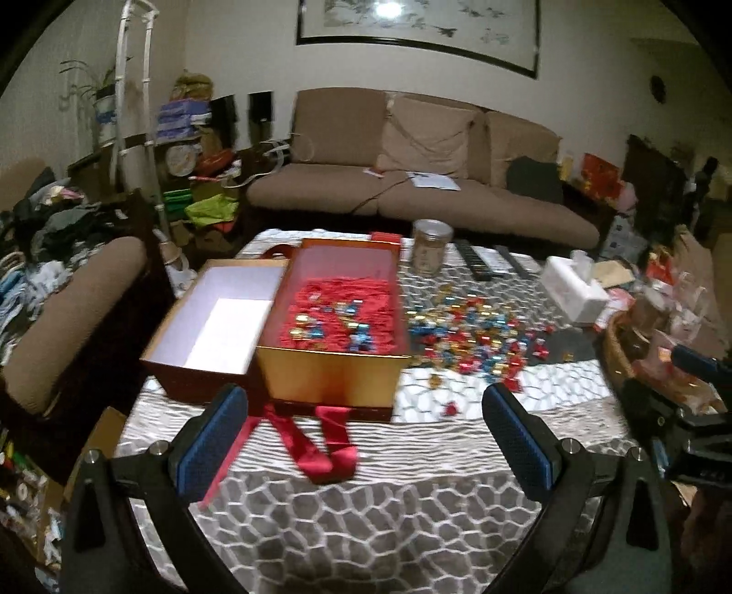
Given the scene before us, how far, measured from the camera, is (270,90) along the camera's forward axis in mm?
1400

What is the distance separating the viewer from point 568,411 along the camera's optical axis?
0.36m

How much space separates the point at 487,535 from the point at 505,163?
1766 mm

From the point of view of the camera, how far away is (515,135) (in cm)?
132.7

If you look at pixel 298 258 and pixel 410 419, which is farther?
pixel 298 258

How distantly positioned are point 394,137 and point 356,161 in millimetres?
267

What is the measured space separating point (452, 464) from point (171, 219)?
6.145 feet

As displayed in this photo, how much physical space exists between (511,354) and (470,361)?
8.5 cm

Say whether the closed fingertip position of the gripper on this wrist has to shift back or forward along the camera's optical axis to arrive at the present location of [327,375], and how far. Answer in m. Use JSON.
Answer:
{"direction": "forward", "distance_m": 0.161}

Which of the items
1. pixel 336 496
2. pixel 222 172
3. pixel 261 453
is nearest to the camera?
pixel 336 496

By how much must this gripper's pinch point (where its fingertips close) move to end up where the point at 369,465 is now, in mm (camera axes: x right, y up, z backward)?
(5, -158, -173)

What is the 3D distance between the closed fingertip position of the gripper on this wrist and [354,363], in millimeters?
149

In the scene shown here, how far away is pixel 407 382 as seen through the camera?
405 millimetres

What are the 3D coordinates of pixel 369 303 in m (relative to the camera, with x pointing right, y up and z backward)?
(0.007, 0.005, -0.436)

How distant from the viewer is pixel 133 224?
28.24 inches

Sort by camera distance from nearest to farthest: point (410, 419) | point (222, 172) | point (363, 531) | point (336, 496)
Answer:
point (363, 531) < point (336, 496) < point (410, 419) < point (222, 172)

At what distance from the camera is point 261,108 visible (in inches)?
56.16

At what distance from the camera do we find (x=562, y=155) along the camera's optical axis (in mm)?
1530

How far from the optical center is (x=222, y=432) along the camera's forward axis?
0.09 m

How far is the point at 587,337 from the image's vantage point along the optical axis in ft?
1.61

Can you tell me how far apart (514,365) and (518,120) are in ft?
5.74

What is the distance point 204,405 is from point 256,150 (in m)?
1.25

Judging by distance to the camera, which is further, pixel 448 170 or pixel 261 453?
pixel 448 170

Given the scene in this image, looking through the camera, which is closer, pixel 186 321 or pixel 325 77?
pixel 186 321

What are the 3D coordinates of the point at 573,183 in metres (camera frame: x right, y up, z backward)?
(1.415, 0.835, -1.404)

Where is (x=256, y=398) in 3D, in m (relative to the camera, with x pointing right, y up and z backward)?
(-0.137, -0.115, -0.324)

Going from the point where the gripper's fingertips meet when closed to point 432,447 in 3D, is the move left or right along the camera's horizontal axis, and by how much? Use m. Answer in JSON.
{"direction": "right", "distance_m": 0.087}
